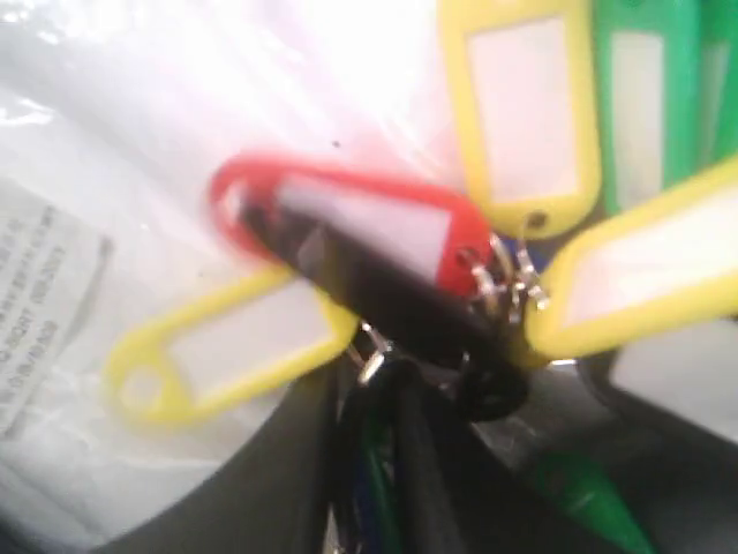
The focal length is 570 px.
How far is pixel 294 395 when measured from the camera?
0.098 metres

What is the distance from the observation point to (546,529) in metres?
0.065

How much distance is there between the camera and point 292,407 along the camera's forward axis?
9.3cm

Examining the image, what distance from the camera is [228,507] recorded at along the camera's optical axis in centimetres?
6.6

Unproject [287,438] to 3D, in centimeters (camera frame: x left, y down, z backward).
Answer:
(1.2, 2.8, -8.5)

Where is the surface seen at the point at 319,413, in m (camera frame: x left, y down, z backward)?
(0.008, 0.026, -0.092)

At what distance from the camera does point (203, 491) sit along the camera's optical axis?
0.070 meters

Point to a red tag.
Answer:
[347, 225]

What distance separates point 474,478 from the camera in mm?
76

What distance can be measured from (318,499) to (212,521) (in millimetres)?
21

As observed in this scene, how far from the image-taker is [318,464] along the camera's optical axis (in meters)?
0.081

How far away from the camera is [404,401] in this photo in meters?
0.100

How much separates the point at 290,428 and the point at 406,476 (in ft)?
0.071

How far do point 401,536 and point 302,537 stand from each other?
47 mm
